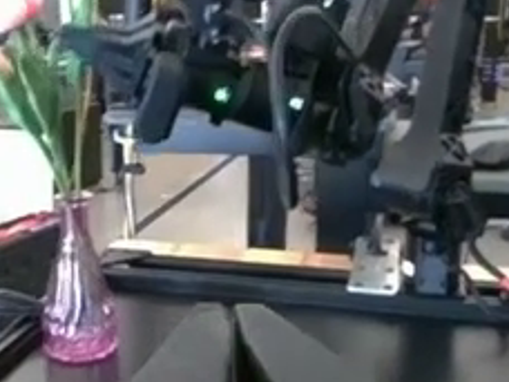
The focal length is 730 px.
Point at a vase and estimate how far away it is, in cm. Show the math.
Pixel: (79, 304)
Edge pixels: (80, 197), (80, 363)
Size in pixels = 363 − 197 = 166 px
Physical size ≈ 14.4 cm
Distance from the camera = focal length × physical size ÷ size in pixels = 730 × 14.4 ÷ 166 = 63.3 cm
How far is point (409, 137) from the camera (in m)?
0.719
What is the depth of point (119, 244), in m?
0.928
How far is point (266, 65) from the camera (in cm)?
57.5
